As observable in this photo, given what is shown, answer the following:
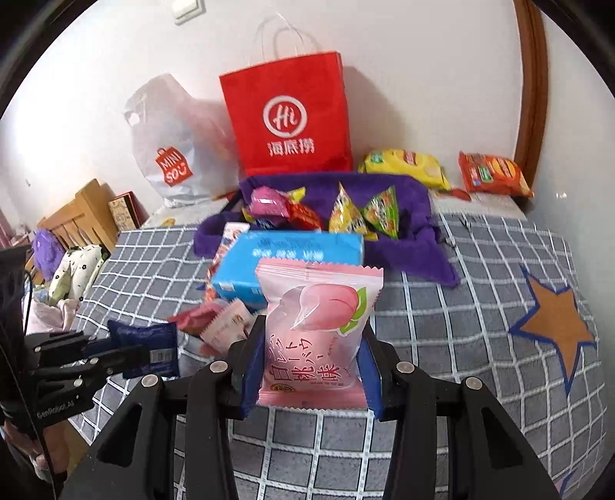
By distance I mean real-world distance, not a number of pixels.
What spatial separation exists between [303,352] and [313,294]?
0.025 m

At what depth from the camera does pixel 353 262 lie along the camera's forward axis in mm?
228

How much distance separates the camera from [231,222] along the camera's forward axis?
0.387 m

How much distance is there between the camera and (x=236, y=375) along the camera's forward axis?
0.238 feet

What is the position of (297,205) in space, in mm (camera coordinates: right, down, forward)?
(-22, -82, 336)

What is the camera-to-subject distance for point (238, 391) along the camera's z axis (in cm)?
6.8

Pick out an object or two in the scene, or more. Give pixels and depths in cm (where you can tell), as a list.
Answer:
- red paper bag [291, 123]: 38.9 cm
- pink peach snack packet [315, 330]: 9.0 cm
- yellow packet [404, 167]: 41.9 cm
- purple cloth [407, 215]
- white plastic bag [173, 153]: 40.9 cm
- wooden headboard [77, 215]

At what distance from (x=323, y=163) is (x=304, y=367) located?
416mm

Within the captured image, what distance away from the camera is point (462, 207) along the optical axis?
0.369 m

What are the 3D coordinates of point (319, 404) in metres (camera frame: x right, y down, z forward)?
(0.003, 0.068, 0.098)

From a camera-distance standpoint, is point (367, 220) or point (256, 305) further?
point (367, 220)

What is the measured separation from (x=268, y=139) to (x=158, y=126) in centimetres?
24.1

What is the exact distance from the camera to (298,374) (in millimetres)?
95

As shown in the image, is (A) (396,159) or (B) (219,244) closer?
(B) (219,244)

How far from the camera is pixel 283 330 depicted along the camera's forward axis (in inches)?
3.67

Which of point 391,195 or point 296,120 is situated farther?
point 296,120

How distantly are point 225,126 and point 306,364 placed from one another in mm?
561

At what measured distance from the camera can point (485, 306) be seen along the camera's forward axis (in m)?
0.220
